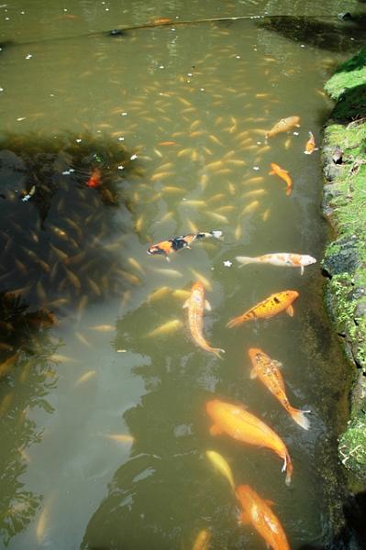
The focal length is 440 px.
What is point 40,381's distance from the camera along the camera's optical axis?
427cm

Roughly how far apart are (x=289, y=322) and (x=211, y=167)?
3455 mm

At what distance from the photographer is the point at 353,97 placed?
8250 millimetres

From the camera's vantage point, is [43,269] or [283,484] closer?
[283,484]

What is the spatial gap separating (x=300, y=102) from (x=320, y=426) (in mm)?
7292

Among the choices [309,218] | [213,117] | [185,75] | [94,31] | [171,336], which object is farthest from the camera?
[94,31]

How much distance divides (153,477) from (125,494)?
0.26 meters

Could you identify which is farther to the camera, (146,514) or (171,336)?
(171,336)

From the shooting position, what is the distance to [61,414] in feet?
13.2

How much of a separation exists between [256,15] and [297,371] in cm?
1274

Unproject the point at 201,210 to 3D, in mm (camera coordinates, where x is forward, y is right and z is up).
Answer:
(6410, 265, 935)

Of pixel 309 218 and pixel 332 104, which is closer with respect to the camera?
pixel 309 218

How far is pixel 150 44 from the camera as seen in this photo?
1148 cm

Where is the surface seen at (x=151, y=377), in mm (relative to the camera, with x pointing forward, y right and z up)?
(4309, -303, -994)

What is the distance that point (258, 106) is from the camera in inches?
354

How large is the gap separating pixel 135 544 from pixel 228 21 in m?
13.5

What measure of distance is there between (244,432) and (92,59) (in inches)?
395

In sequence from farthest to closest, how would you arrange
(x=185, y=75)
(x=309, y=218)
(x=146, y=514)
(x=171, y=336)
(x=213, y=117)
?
1. (x=185, y=75)
2. (x=213, y=117)
3. (x=309, y=218)
4. (x=171, y=336)
5. (x=146, y=514)

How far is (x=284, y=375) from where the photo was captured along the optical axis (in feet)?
14.0

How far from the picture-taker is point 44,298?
507cm

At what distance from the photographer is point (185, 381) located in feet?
13.9

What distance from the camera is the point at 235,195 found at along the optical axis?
263 inches

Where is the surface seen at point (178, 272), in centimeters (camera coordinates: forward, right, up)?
(539, -6, 3)
